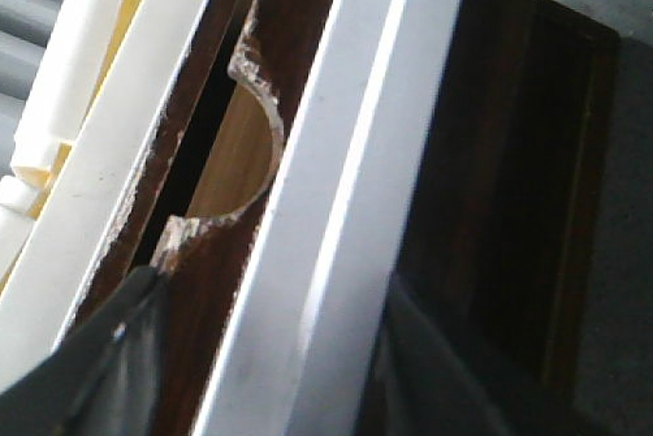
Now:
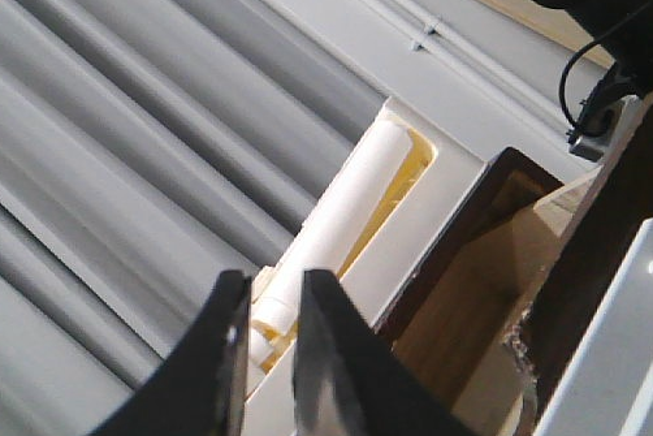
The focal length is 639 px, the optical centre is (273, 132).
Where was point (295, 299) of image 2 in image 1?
[57, 124]
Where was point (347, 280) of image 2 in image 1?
[110, 84]
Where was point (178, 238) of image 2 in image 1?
[6, 123]
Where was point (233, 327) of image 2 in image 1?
on the gripper
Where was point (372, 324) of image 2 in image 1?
[151, 127]
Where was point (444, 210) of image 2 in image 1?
out of view
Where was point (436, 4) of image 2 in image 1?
out of view
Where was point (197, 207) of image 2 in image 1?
[18, 84]
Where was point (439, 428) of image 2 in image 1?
on the gripper
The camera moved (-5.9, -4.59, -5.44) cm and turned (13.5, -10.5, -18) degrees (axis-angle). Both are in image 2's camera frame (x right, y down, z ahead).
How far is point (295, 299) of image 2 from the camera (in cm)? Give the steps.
Match in image 1: (57, 124)
Lens distortion: small
Without the rotation = (57, 124) rotated by (-13.5, 10.5, 18) degrees = (167, 225)
Disparity in x = 167 - 295 = -128 px
Pixels from centre = 167 - 273 = -106 px
Depth = (focal length * move right - pixels from centre * move ahead) / disparity = (639 * (-5.9) - (-106) * (-5.44)) / (-128) = (-3770.1 - 576.64) / (-128) = -4346.74 / (-128) = 34.0 cm
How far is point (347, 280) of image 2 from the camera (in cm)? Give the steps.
Match in image 1: (110, 84)
Lens distortion: small
Without the rotation = (110, 84) rotated by (-13.5, 10.5, 18) degrees = (228, 204)
Disparity in x = 228 - 347 = -119 px
Pixels from centre = 228 - 273 = -45 px
Depth = (focal length * move right - pixels from centre * move ahead) / disparity = (639 * (-5.9) - (-45) * (-5.44)) / (-119) = (-3770.1 - 244.8) / (-119) = -4014.9 / (-119) = 33.7 cm
